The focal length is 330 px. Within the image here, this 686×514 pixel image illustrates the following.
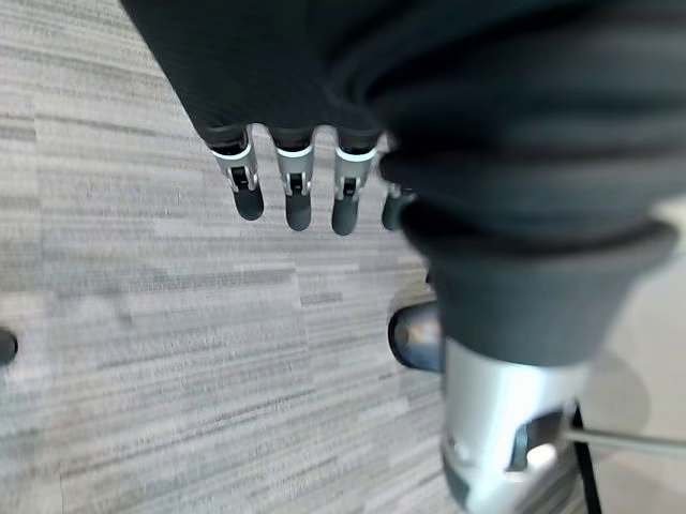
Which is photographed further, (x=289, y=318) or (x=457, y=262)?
(x=289, y=318)

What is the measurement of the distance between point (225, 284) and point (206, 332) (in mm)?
90

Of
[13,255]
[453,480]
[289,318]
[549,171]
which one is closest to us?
[549,171]

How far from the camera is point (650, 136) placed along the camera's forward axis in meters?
0.046

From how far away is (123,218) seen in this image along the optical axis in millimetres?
535

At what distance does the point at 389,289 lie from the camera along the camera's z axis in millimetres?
816

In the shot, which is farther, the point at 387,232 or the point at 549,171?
the point at 387,232

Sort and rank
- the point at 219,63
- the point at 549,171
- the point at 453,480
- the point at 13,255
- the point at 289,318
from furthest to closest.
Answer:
the point at 289,318 → the point at 13,255 → the point at 453,480 → the point at 219,63 → the point at 549,171

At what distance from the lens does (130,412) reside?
503mm

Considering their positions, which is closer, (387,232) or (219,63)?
(219,63)

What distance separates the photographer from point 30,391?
44.6cm

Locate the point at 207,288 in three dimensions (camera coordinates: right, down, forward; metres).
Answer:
(-0.251, 0.022, 0.590)

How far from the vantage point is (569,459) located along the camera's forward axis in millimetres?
1127

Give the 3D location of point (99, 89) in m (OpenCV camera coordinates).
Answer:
(-0.406, -0.303, 0.542)

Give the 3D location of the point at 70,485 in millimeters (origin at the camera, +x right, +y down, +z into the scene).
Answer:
(-381, 285, 454)

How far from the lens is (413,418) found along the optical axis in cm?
79.5

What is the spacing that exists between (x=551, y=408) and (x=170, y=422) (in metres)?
0.595

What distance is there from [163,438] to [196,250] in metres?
0.306

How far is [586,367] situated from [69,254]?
0.626 meters

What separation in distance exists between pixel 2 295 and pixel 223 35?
1.923 feet

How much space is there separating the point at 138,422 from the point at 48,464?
110 millimetres

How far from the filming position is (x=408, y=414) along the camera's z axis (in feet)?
2.592

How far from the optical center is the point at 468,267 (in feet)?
0.204
